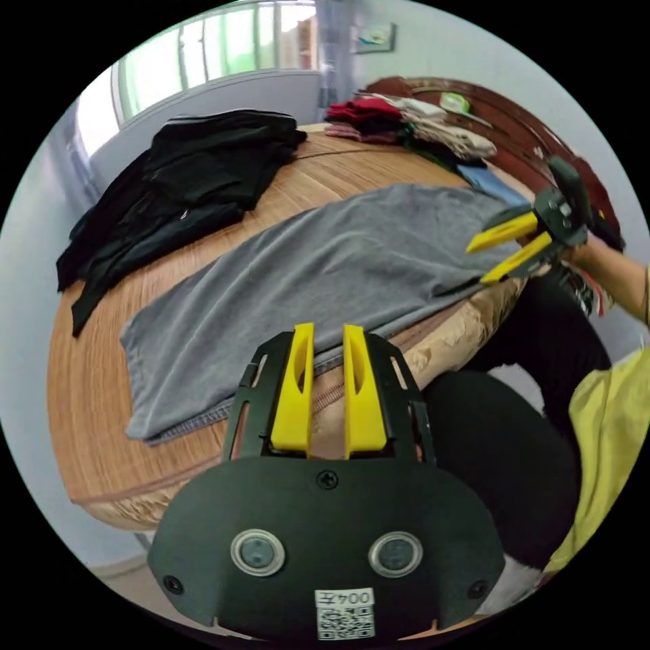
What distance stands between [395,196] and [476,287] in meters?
0.393

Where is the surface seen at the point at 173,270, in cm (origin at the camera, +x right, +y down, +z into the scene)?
(-44.3, -17.4, 42.9)

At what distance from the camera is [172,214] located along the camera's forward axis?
0.469 metres

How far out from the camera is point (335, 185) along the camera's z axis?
0.608 metres

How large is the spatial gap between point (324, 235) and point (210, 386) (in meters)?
0.415

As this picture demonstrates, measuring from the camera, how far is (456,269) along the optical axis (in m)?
0.405

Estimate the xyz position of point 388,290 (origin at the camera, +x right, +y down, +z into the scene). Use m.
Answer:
(0.126, -0.084, 0.379)

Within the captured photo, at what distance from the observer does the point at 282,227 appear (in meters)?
0.451

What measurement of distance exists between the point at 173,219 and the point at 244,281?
0.474m

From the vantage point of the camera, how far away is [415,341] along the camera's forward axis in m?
0.337

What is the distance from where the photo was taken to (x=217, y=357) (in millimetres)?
313

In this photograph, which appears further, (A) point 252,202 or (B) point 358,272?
(A) point 252,202

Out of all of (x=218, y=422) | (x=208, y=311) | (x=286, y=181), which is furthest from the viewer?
(x=286, y=181)

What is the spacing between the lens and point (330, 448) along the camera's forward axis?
11.16 inches

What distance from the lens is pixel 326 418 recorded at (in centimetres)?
28.7

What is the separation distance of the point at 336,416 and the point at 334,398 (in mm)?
29

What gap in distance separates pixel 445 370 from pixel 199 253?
2.260 feet

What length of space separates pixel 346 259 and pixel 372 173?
2.077 ft

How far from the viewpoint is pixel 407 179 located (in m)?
0.679

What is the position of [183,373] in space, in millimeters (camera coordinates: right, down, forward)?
(-275, 81, 299)

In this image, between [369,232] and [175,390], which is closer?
[175,390]

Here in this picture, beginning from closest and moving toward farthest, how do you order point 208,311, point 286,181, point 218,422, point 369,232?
point 218,422, point 208,311, point 369,232, point 286,181

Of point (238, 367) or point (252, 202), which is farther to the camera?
point (252, 202)
